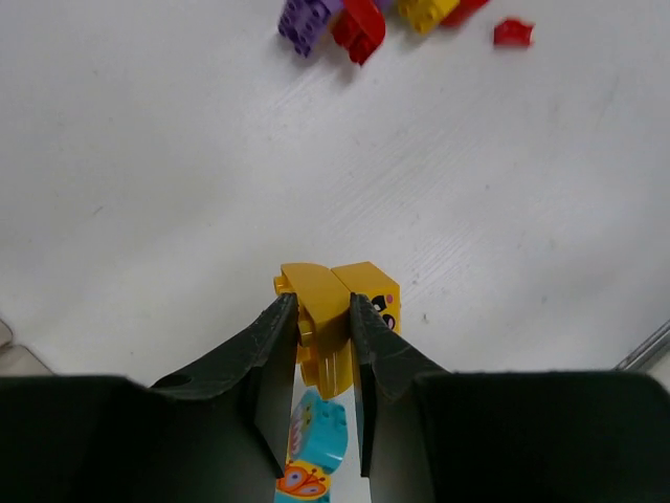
How far away does the spot at [58, 127] sit from the point where this was shot in meters?
The spot at [58, 127] is at a depth of 0.291 metres.
Need the closer of the spot at [263, 281] and the spot at [361, 53] to the camera.
In the depth comparison of the spot at [263, 281] and the spot at [361, 53], the closer one is the spot at [361, 53].
depth from camera for the spot at [553, 75]
In meters, please.
The distance from the camera to the spot at [553, 75] is 0.354 metres.
dist the spot at [361, 53] to the spot at [58, 127] in meters?
The actual distance between the spot at [361, 53] and the spot at [58, 127] is close to 0.223 metres.
